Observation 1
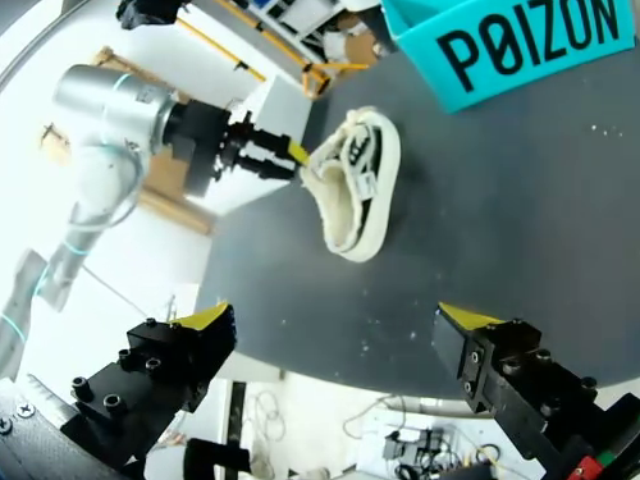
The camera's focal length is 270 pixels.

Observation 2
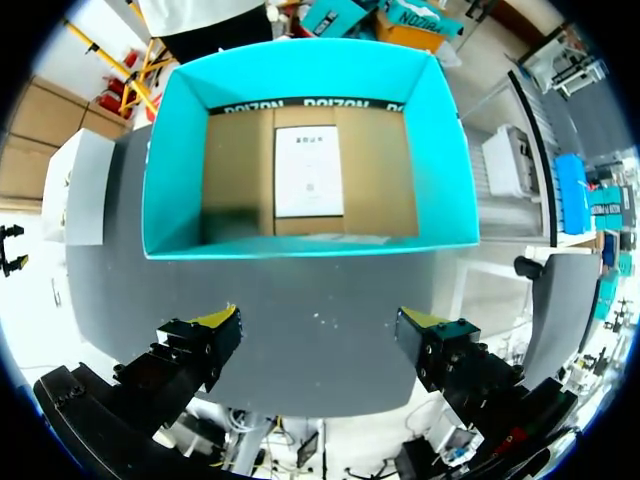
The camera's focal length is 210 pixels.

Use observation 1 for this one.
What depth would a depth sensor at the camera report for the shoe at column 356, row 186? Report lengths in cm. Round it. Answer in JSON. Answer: {"value_cm": 35}
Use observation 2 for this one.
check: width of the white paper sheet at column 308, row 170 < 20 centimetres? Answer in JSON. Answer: {"value": true}
